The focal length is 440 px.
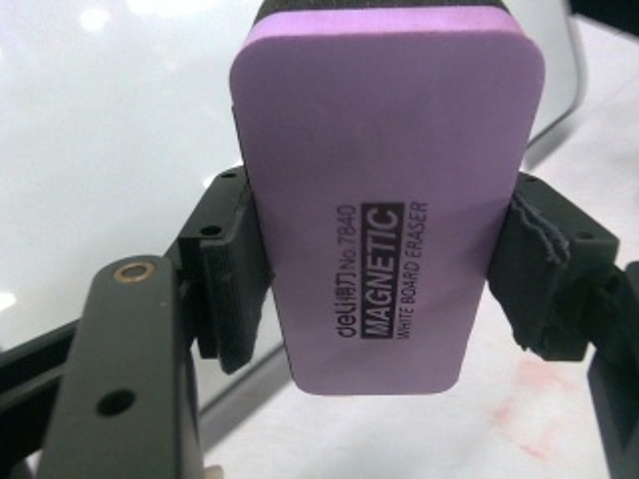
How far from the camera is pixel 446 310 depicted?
11.0 cm

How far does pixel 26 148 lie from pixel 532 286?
16.7cm

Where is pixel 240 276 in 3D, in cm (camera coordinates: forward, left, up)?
(8.2, 1.5, -0.7)

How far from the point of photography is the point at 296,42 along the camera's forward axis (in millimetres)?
74

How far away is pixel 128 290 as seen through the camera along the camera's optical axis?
0.242 feet

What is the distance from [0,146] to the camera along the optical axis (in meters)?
0.154

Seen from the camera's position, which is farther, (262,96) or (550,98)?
(550,98)

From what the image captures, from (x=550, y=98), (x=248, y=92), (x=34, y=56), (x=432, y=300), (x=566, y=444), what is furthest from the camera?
(x=550, y=98)

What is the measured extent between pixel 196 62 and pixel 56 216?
0.266 feet

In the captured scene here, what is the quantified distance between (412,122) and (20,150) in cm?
14.3

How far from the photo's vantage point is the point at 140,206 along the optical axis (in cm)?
17.6

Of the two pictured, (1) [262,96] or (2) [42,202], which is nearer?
(1) [262,96]

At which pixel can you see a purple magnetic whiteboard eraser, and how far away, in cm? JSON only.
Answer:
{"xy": [384, 188], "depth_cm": 9.0}

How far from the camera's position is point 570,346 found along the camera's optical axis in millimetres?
82

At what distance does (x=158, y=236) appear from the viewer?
0.180 m

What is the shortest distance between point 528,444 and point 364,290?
0.156m

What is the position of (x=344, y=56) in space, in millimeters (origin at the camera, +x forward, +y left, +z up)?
(75, -4, 32)

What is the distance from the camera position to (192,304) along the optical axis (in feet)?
0.266
